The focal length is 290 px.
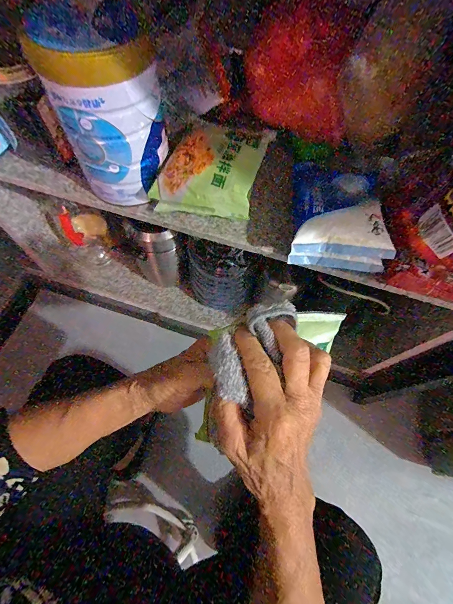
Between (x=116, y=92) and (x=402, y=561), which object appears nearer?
(x=116, y=92)

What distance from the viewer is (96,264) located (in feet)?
2.579

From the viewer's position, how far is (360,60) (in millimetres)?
378

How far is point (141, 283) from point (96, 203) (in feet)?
1.158

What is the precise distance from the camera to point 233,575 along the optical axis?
10.95 inches

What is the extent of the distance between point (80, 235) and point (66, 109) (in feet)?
1.527

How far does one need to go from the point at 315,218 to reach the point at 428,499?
0.676 meters

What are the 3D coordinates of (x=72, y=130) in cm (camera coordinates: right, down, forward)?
(-18.1, -20.1, 34.3)

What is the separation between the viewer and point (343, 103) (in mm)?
404

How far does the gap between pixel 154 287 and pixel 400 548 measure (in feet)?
2.664

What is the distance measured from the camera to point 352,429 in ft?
2.282

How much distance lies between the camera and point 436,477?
24.90 inches

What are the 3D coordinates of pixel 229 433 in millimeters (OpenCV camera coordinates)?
(2, 95, 212)

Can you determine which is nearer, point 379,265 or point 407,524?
point 379,265

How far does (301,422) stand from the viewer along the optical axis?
8.12 inches

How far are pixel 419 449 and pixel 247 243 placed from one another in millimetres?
584

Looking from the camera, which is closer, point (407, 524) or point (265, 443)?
point (265, 443)

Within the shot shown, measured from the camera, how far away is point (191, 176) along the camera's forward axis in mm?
383

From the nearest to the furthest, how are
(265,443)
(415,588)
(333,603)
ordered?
1. (265,443)
2. (333,603)
3. (415,588)

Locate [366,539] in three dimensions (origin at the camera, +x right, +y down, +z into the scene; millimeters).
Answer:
(149, 252, 311)

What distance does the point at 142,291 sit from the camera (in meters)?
0.774

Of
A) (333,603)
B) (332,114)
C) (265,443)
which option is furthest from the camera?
(332,114)

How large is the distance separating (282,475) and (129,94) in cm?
38.6
